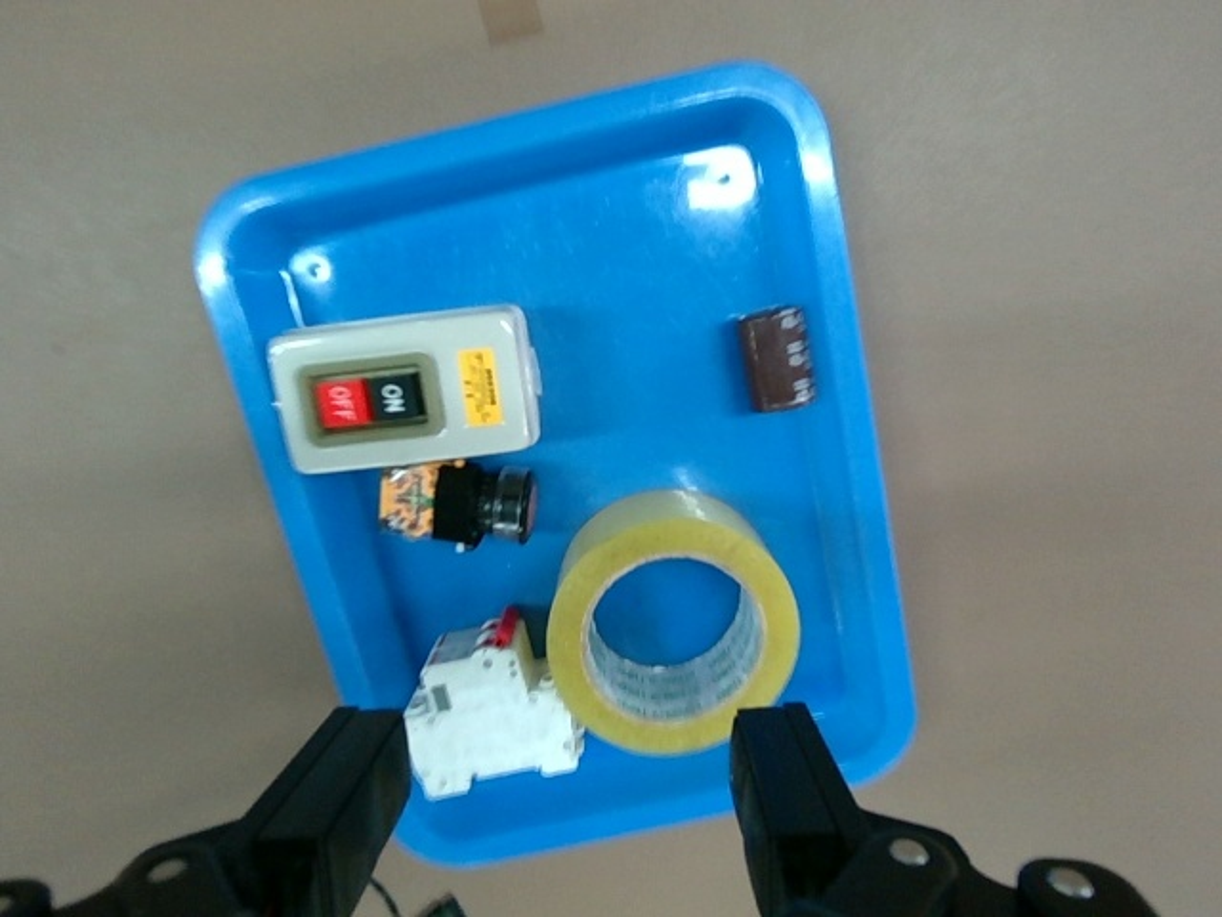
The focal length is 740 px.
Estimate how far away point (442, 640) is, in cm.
36.2
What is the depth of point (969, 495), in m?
0.36
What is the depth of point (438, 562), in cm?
36.2
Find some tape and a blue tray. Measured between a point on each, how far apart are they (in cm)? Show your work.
Tape: at (646, 707), depth: about 34.2 cm
Blue tray: at (655, 211), depth: about 32.6 cm
Gap in the image plane: about 22.4 cm
Depth gap = 34.2 - 32.6 = 1.6 cm
Total distance = sqrt(gap in the image plane^2 + depth gap^2) = sqrt(22.4^2 + 1.6^2) = 22.5 cm
